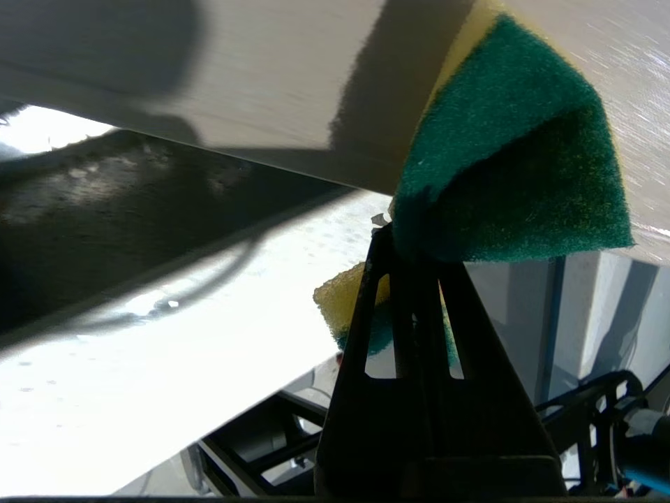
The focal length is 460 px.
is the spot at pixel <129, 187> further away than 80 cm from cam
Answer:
no
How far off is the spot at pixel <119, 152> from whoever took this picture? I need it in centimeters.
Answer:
36.3 cm
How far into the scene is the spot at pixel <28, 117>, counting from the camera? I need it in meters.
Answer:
0.337 m
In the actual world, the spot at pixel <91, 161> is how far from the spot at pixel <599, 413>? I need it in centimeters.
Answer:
58.8 cm
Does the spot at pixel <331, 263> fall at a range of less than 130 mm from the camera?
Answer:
no
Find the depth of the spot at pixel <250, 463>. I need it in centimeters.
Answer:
54.4 cm
